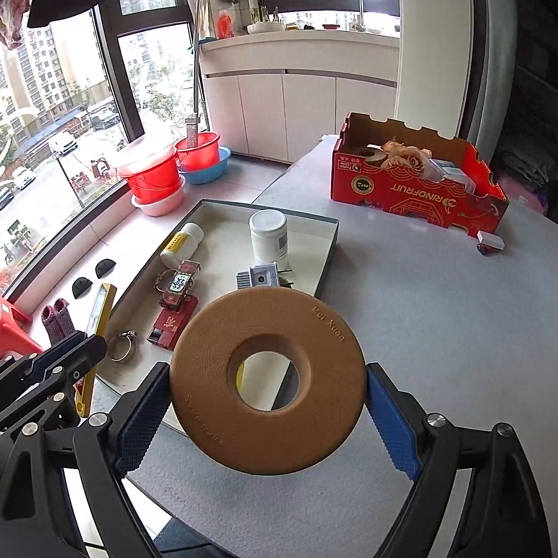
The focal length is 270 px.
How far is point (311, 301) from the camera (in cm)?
11.7
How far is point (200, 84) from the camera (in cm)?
121.5
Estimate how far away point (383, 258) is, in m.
0.321
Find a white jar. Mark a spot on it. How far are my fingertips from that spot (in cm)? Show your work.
Where the fingertips would meet: pixel (270, 366), depth ≈ 12.9 cm
White jar: pixel (268, 237), depth ≈ 26.4 cm
Forward = object depth - fingertip depth = 26.4 - 12.9 = 13.5 cm
Right of the fingertips ≈ -0.1 cm
Down from the fingertips ≈ -9.4 cm
Total distance = √(forward² + right² + down²) = √(13.5² + (-0.1)² + (-9.4)²) = 16.5 cm
